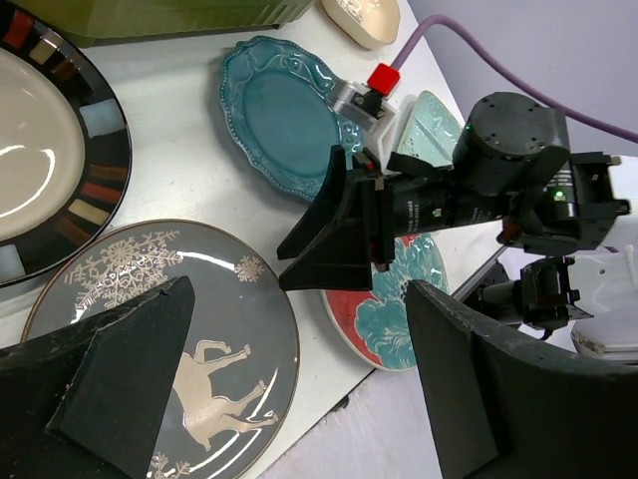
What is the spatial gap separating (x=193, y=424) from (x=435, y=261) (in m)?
0.36

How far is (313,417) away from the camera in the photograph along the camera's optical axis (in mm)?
382

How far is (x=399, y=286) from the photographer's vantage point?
49.1 cm

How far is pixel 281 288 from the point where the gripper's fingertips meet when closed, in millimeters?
197

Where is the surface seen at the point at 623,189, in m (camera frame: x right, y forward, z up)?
(0.236, 0.293, 0.041)

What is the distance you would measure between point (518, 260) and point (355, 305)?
0.45 metres

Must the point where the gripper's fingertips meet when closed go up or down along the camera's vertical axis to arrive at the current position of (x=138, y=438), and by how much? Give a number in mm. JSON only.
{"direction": "down", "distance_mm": 37}

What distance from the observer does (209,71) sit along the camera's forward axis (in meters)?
0.41

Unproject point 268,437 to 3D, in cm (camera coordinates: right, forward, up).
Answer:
(-3.6, 32.9, -16.4)

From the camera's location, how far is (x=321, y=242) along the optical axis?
12.50 inches

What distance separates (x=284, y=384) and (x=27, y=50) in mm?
340

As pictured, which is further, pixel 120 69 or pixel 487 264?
pixel 487 264

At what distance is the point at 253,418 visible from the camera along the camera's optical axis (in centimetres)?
33.2

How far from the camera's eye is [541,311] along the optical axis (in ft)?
1.66

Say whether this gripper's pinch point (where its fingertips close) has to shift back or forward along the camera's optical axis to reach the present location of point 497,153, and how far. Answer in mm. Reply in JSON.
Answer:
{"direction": "forward", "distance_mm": 109}

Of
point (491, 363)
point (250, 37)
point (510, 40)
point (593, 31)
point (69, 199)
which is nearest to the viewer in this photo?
point (491, 363)

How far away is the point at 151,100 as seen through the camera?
365mm

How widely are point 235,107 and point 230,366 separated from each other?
254 mm

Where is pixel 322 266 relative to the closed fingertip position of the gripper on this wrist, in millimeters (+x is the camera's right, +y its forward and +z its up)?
(15, 181, -3)

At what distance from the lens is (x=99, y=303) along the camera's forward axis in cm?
29.5

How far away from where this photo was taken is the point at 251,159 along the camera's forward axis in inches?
15.37

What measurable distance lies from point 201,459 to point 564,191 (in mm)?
346

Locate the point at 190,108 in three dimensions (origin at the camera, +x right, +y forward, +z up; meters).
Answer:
(-0.121, 0.390, 0.135)

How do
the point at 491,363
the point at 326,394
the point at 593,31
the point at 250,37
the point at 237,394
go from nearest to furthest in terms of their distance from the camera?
the point at 491,363 → the point at 237,394 → the point at 326,394 → the point at 250,37 → the point at 593,31

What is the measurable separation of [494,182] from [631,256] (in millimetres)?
281

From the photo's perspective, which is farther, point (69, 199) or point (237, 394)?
point (237, 394)

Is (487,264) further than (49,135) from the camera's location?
Yes
